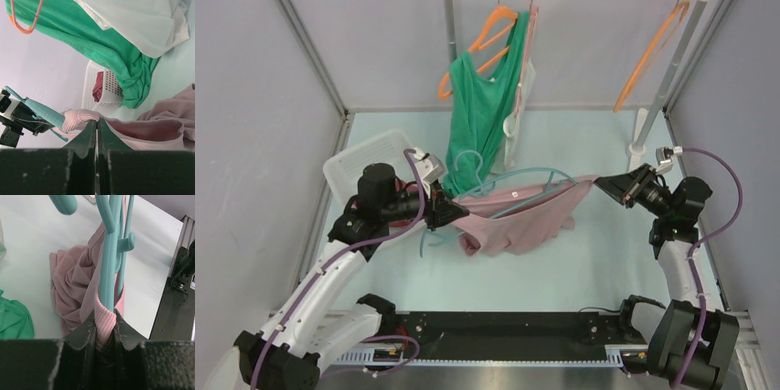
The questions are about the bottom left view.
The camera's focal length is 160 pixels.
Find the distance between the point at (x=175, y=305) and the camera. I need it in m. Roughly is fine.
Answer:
0.47 metres or so.
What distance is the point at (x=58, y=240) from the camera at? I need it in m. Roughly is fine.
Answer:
About 0.47 metres.
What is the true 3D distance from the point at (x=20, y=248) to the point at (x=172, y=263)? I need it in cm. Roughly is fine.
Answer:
~49 centimetres
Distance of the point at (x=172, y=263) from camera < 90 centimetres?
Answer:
Yes
